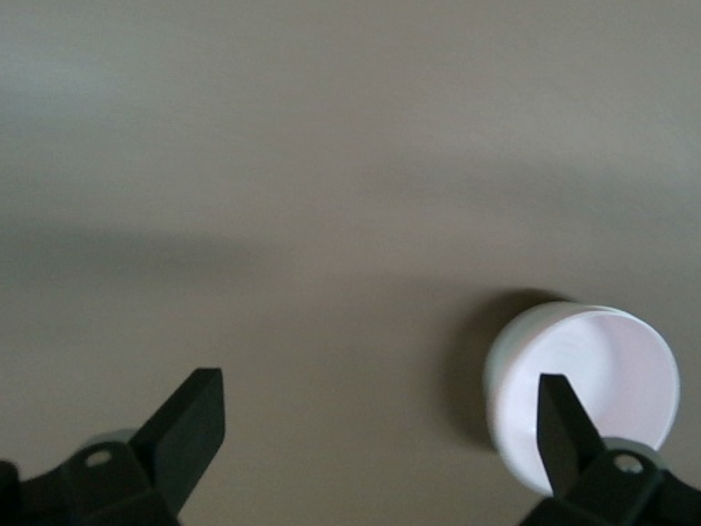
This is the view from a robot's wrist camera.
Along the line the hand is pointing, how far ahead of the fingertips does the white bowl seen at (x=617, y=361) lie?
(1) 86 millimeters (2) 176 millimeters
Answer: (2)
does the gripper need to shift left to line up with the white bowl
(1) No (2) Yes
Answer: (1)
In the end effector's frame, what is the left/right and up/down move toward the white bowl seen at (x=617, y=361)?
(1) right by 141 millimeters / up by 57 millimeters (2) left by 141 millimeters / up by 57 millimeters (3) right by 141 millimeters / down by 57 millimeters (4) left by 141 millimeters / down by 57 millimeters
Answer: (3)
